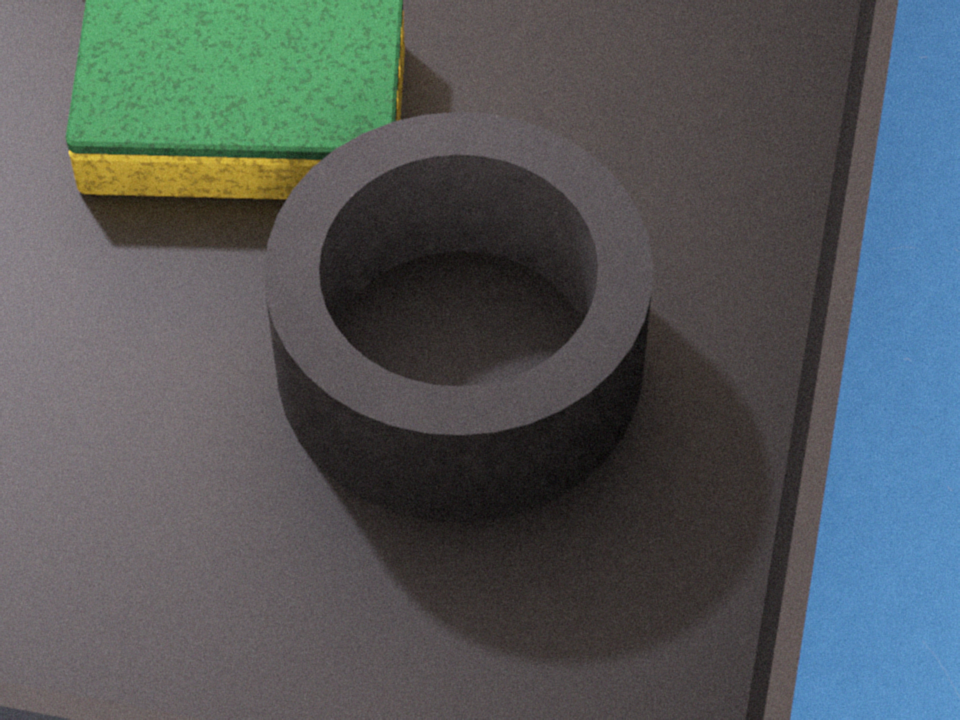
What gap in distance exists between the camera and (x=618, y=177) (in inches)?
30.07

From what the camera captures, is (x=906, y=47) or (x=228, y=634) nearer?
(x=228, y=634)

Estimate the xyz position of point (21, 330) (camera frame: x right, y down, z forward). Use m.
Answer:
(-0.133, -0.009, 0.735)

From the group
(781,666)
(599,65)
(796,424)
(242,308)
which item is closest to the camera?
(781,666)

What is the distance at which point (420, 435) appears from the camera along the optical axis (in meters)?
0.663

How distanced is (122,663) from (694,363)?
7.24 inches

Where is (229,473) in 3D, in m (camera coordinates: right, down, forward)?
(-0.070, 0.032, 0.710)

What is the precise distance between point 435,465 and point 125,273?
0.420ft

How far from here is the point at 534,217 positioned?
2.373 ft

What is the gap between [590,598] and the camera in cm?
68.9

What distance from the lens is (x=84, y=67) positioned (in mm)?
752

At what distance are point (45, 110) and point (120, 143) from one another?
0.051 meters

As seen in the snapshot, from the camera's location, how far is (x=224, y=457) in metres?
0.713

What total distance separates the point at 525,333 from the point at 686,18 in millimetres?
128

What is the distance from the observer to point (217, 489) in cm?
70.7

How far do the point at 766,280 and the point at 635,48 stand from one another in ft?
0.309

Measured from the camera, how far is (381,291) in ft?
2.435

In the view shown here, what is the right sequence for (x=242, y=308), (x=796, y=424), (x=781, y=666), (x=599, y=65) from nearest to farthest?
1. (x=781, y=666)
2. (x=796, y=424)
3. (x=242, y=308)
4. (x=599, y=65)

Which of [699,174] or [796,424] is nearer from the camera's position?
[796,424]

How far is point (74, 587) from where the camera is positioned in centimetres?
69.1

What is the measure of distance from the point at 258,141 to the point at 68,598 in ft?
0.477

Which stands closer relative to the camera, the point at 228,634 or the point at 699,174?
the point at 228,634

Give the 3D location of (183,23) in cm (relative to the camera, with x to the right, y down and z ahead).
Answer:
(-8.9, -10.1, 76.1)
